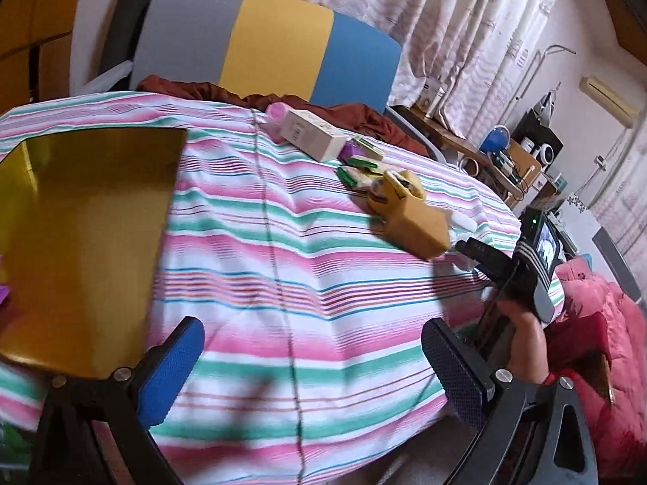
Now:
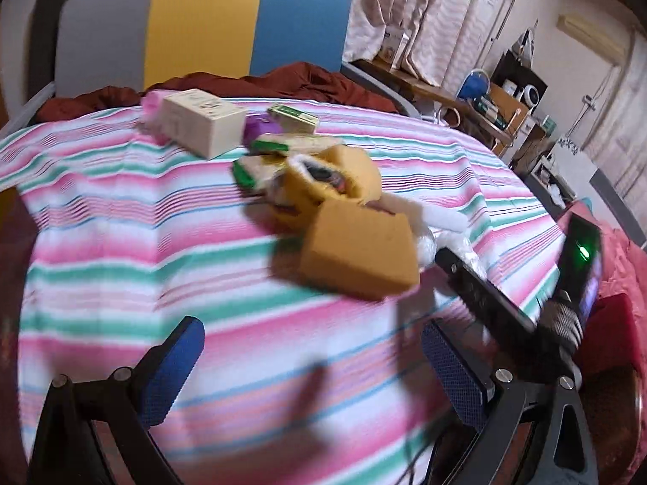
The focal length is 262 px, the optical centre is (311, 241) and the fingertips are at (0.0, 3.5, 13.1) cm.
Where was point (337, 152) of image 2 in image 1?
[407, 174]
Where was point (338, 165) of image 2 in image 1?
[409, 181]
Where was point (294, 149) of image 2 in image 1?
[379, 168]
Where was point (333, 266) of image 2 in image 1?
[412, 227]
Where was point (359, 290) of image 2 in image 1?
[417, 250]
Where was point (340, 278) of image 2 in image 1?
[412, 238]
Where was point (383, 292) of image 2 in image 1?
[429, 253]
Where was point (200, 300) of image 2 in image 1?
[336, 235]
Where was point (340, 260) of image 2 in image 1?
[416, 225]
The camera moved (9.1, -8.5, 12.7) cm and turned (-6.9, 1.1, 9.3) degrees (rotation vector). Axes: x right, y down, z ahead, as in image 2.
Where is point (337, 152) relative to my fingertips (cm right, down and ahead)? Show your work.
Match in image 1: (407, 174)
Lens distortion: too large to triangulate
Depth ≈ 21.7 cm
Right of the camera ≈ 2.3 cm
Down from the camera ≈ -7.7 cm
Offset = (right, down, depth) - fingertips = (2.3, -7.7, 21.7) - (0.0, 3.5, 13.1) = (2.3, -11.2, 8.6) cm
Between the fingers? no
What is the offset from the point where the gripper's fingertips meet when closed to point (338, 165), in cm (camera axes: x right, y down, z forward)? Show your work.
Match in image 1: (409, 181)
Lens distortion: too large to triangulate
Depth ≈ 21.4 cm
Right of the camera ≈ 2.2 cm
Down from the camera ≈ -6.4 cm
Offset = (right, down, depth) - fingertips = (2.2, -6.4, 21.4) - (0.0, 3.5, 13.1) = (2.2, -9.9, 8.3) cm
Between the fingers? no
